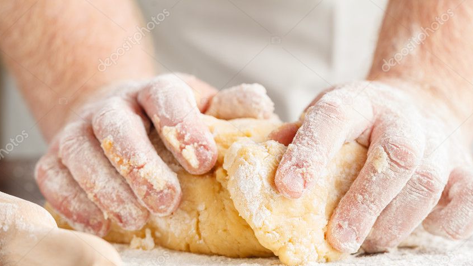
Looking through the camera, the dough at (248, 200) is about 38.6 centimeters away.
